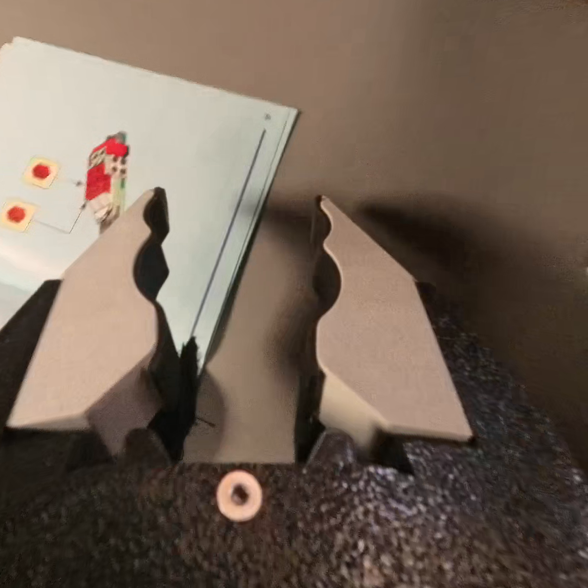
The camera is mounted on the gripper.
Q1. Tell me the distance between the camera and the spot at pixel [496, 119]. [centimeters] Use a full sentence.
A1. The spot at pixel [496, 119] has a depth from the camera of 17.4 cm.

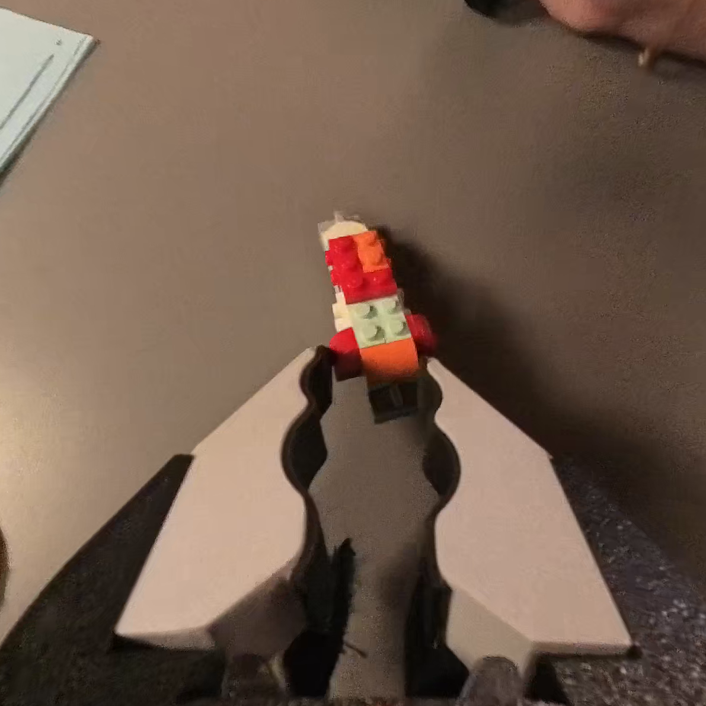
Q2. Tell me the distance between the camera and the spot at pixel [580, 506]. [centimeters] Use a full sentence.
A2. The spot at pixel [580, 506] has a depth from the camera of 7.9 cm.

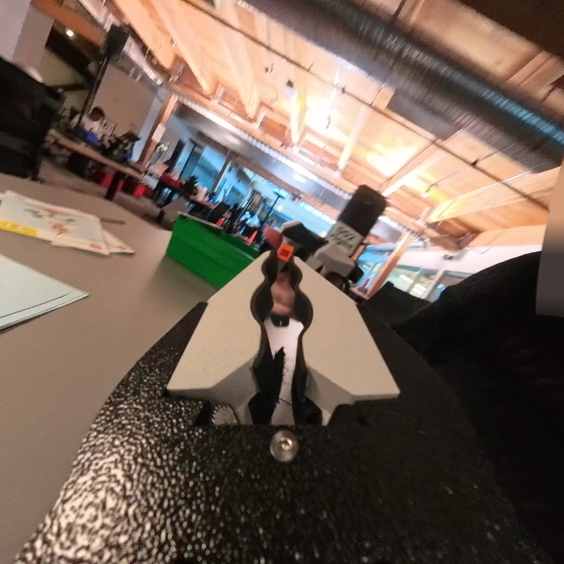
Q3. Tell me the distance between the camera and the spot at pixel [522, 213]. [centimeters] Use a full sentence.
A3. The spot at pixel [522, 213] has a depth from the camera of 374.2 cm.

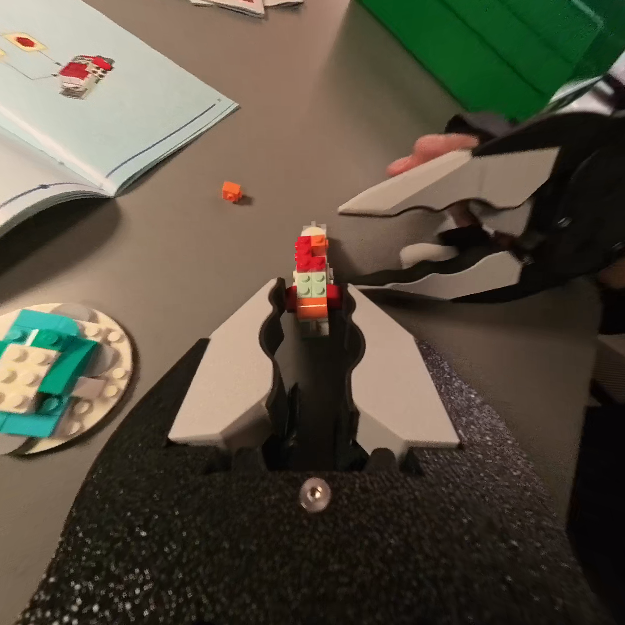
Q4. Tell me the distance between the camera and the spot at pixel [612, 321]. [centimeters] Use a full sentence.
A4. The spot at pixel [612, 321] has a depth from the camera of 24.5 cm.

